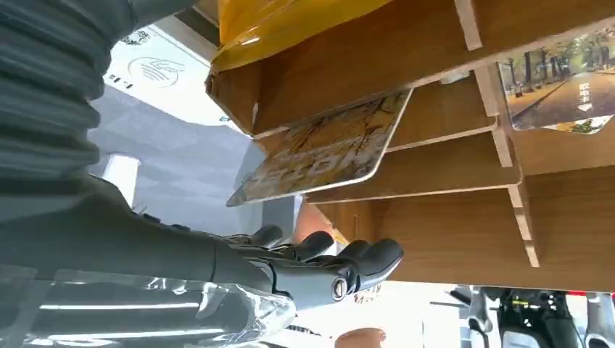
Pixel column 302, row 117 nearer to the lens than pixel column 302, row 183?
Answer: No.
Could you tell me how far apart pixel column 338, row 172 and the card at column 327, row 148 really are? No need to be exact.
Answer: 2 cm.
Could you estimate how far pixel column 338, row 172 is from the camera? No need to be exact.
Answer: 8 cm.
